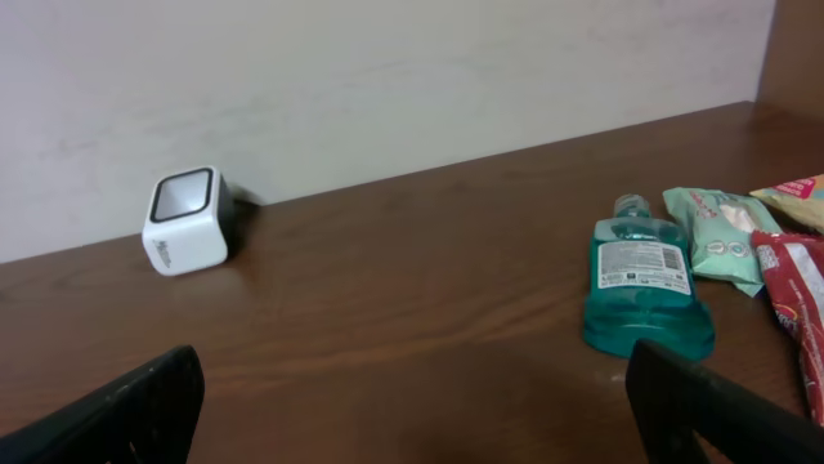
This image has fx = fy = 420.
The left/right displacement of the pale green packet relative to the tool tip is 9.6 in to the right.
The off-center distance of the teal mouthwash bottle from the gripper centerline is 6.6 in to the right.
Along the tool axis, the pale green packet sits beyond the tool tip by 9.1 in.
